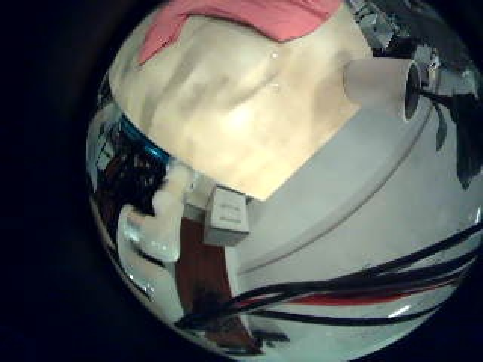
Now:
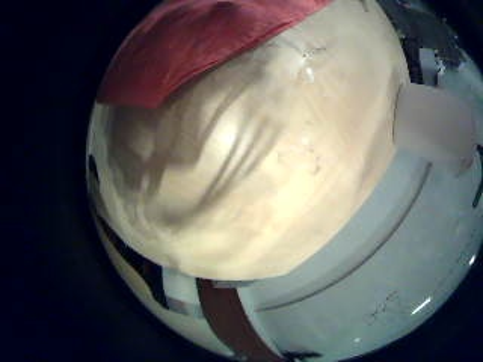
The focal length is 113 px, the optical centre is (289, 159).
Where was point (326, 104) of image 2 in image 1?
[283, 63]
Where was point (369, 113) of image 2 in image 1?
[312, 69]
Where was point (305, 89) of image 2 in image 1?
[274, 57]
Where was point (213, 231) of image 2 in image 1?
[229, 110]
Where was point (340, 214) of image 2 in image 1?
[303, 136]
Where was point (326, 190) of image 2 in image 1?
[287, 105]
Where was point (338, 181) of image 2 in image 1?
[294, 102]
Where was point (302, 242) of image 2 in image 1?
[275, 148]
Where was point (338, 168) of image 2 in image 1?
[293, 93]
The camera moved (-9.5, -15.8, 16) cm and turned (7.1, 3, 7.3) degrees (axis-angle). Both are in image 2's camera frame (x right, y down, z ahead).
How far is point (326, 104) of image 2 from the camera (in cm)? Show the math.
Match in image 1: (283, 63)
Lens distortion: too large to triangulate
Estimated depth ≈ 10.1 cm
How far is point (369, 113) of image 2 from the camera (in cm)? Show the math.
Match in image 1: (312, 69)
Lens distortion: too large to triangulate
Estimated depth ≈ 13.7 cm
